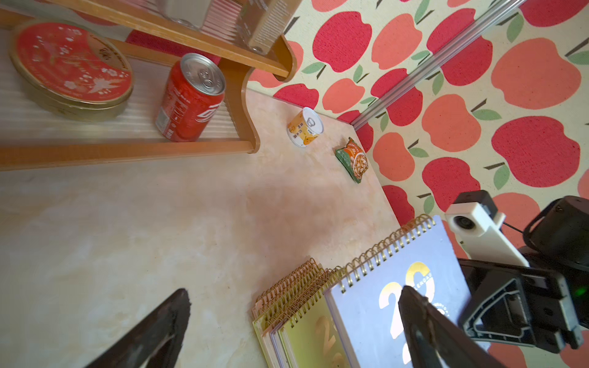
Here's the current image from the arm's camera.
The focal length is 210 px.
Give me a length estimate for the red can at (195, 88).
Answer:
Best guess, 114 millimetres.
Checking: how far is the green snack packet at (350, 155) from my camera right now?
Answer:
Somewhere near 645 millimetres.
